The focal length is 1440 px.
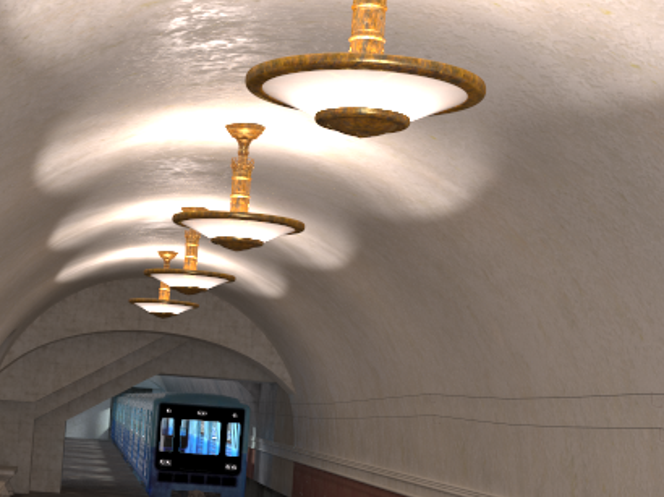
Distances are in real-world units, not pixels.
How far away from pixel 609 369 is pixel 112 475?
83.4 feet

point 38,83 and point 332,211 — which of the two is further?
point 332,211

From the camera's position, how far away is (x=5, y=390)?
82.9 ft

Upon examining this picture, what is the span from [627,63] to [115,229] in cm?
1047

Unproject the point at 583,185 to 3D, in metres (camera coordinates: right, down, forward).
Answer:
(1.51, -0.38, 8.93)

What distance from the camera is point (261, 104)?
399 inches

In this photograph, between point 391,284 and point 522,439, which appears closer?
point 522,439

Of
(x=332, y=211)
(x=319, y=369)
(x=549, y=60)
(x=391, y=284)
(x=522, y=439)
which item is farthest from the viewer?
(x=319, y=369)

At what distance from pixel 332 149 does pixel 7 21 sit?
528 centimetres

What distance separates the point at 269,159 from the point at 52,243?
4160 mm

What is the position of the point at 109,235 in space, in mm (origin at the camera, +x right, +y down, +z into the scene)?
(-2710, -160, 17336)

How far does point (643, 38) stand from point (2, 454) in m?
21.0

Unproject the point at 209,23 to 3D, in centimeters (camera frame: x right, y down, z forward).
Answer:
(-67, -122, 781)

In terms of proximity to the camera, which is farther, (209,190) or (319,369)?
(319,369)

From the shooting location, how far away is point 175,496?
33.3 meters

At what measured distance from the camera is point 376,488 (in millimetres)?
18888

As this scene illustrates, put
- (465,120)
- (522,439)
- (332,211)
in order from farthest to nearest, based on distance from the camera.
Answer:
(332,211) > (522,439) > (465,120)

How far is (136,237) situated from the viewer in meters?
18.3

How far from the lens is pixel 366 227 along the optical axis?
13.6 metres

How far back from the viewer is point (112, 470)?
36594mm

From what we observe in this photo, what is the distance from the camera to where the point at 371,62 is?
564cm

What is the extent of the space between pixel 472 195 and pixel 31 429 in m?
17.1

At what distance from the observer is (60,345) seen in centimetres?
2553
